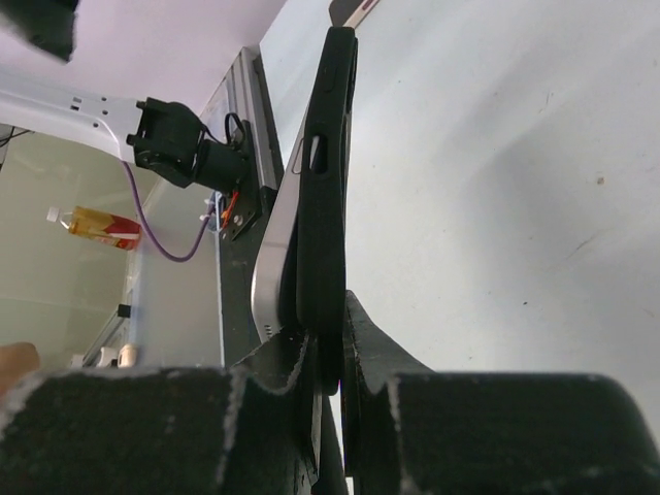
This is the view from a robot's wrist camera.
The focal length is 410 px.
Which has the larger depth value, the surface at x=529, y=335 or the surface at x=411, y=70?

The surface at x=411, y=70.

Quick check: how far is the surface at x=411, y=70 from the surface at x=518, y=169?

About 16.0 cm.

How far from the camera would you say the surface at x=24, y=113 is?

About 42.3 cm.

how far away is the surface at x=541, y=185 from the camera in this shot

About 24.4 cm.

